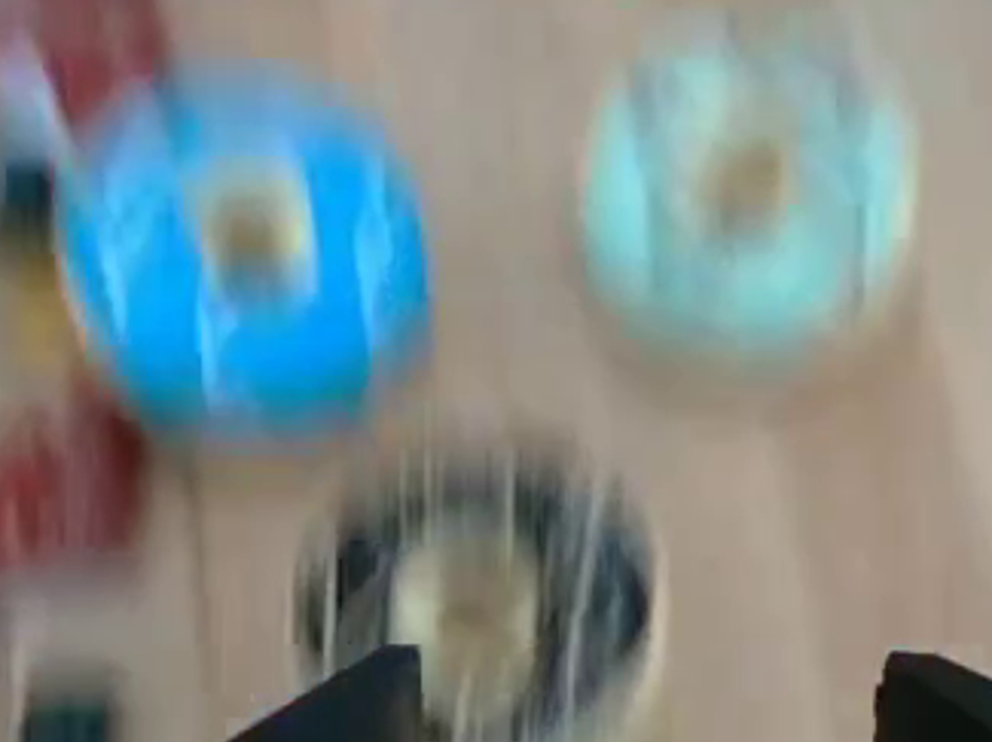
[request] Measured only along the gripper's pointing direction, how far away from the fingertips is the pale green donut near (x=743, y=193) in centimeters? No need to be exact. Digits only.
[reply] 14
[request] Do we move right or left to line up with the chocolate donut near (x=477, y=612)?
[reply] left
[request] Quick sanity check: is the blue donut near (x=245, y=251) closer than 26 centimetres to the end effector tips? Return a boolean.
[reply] true
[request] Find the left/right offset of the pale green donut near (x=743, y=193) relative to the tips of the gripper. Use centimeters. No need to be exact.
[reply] 3 right
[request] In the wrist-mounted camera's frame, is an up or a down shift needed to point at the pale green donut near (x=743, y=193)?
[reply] up
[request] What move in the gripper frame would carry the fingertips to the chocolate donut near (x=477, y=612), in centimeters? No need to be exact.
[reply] 3 left / 4 down / 9 forward
